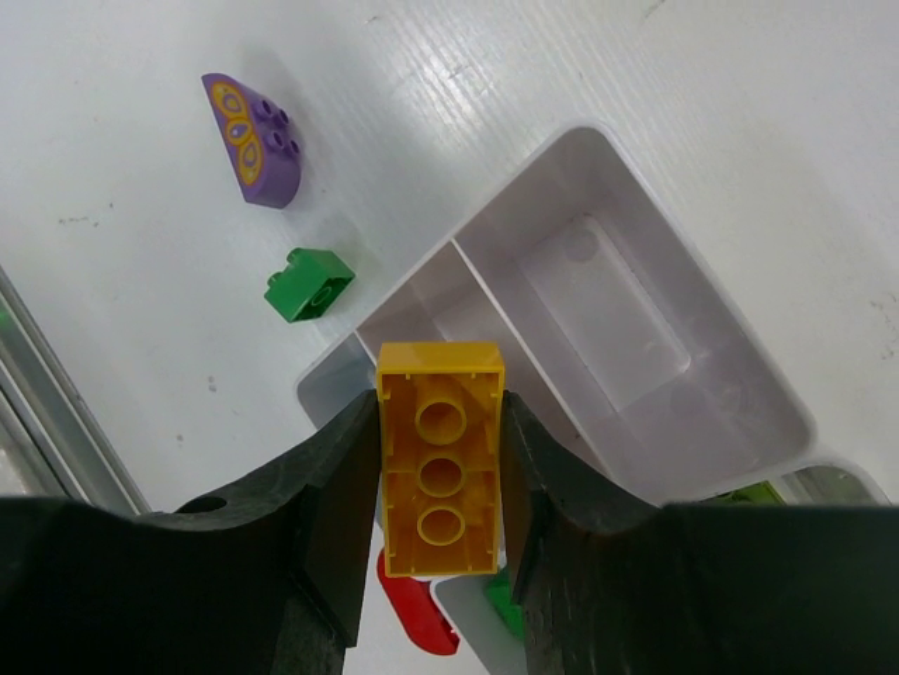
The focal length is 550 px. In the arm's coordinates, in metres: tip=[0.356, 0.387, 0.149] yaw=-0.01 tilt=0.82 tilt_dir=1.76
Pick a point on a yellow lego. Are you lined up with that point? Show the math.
Yellow lego: at (438, 387)
Spot straight below the gripper: (440, 404)
Gap right in the image ≈ 0.003 m
Gap up in the image ≈ 0.006 m
Image right, in the arm's axes = (cos(yaw), sin(yaw)) = (cos(-0.01), sin(-0.01)) = (1.000, -0.010)
Image up, in the arm's axes = (-sin(yaw), cos(yaw)) = (0.010, 1.000)
Move = gap right × image right + gap up × image up = 0.003 × (1.000, -0.010) + 0.006 × (0.010, 1.000) = (0.003, 0.006) m
New position = tip + move = (0.356, 0.387) + (0.003, 0.006) = (0.359, 0.393) m
Length of the move = √(0.003² + 0.006²) = 0.007 m
Lined up (within 0.02 m)? 0.007 < 0.02, so yes
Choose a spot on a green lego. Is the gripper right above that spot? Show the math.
Green lego: at (301, 291)
Spot straight below the gripper: (440, 404)
Gap right in the image ≈ -0.092 m
Gap up in the image ≈ 0.030 m
Image right, in the arm's axes = (cos(yaw), sin(yaw)) = (cos(-0.01), sin(-0.01)) = (1.000, -0.010)
Image up, in the arm's axes = (-sin(yaw), cos(yaw)) = (0.010, 1.000)
Move = gap right × image right + gap up × image up = -0.092 × (1.000, -0.010) + 0.030 × (0.010, 1.000) = (-0.092, 0.031) m
New position = tip + move = (0.356, 0.387) + (-0.092, 0.031) = (0.264, 0.418) m
Length of the move = √((-0.092)² + 0.031²) = 0.097 m
Lined up (within 0.02 m)? 0.097 ≥ 0.02, so no
